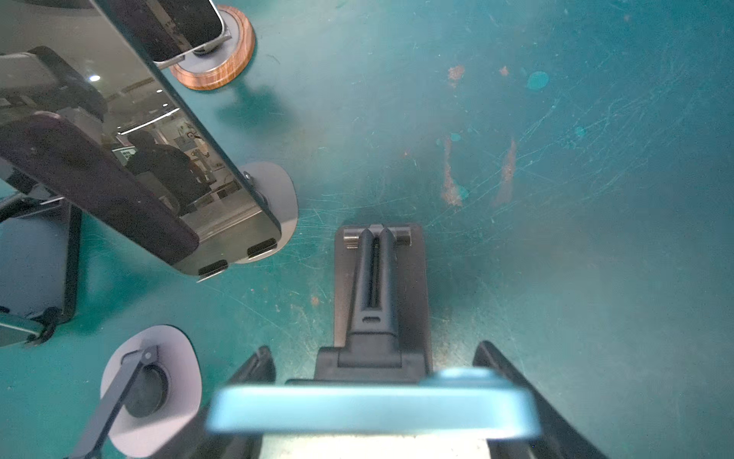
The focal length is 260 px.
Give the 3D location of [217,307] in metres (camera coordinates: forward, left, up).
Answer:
(0.210, 0.123, -0.074)

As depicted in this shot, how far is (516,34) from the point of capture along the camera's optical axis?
0.763 feet

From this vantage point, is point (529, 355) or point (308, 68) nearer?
point (529, 355)

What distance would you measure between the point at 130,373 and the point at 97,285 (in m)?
0.093

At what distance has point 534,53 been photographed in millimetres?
226

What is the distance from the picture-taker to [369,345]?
11.7cm

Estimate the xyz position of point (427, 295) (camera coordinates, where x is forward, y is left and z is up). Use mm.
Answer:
(190, -43, -59)

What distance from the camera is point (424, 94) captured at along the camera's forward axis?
0.230 metres

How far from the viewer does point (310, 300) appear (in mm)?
202

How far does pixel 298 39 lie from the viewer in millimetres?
260

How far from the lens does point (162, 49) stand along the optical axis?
0.694 ft

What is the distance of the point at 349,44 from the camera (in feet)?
0.824

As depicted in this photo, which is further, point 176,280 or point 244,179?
point 176,280

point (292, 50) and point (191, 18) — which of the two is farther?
point (292, 50)

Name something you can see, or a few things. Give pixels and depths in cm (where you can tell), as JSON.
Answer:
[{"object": "light blue phone", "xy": [373, 409]}, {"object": "black phone stand", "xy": [379, 278], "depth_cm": 14.9}]

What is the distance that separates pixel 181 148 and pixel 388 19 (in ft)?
0.737

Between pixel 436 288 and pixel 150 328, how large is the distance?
0.234 m

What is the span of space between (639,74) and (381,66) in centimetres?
21.5
